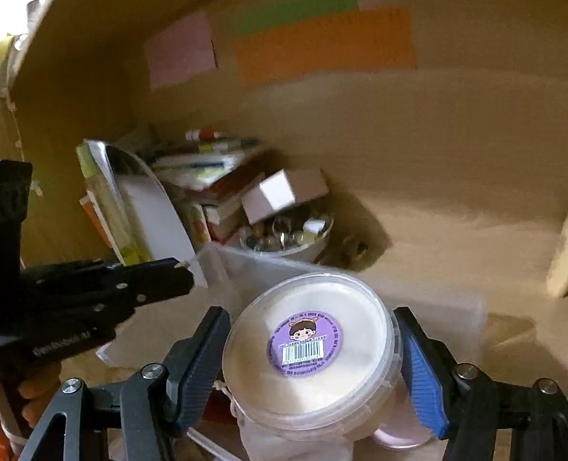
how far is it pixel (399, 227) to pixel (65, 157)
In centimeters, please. 49.8
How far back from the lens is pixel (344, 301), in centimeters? 11.4
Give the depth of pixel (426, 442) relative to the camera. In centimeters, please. 15.2
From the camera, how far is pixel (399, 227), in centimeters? 32.7
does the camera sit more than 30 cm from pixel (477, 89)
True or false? false
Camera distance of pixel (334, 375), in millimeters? 93
